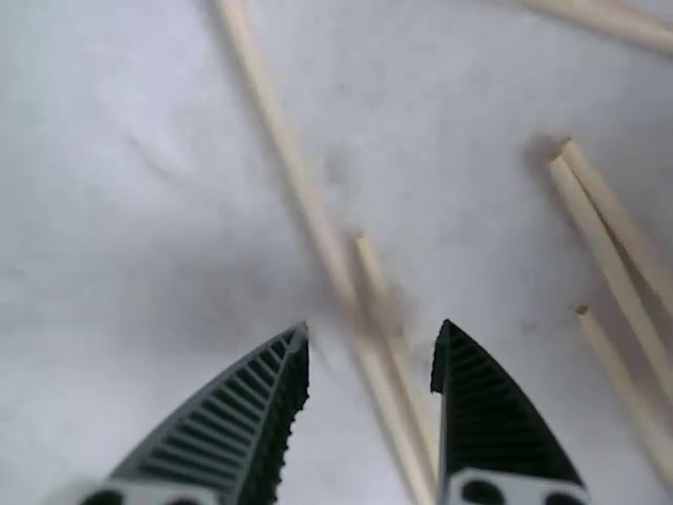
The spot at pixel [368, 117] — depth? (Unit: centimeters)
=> That's 12.1 centimeters.
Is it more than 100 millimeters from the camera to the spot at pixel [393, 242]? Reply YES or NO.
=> YES.
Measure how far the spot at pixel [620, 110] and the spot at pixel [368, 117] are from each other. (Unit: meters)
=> Just about 0.064 meters.
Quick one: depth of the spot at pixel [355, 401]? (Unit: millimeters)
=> Depth: 164 millimeters.
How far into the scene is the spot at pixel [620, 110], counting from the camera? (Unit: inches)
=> That's 4.7 inches.
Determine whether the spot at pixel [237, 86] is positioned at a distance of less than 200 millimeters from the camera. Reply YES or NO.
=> YES.
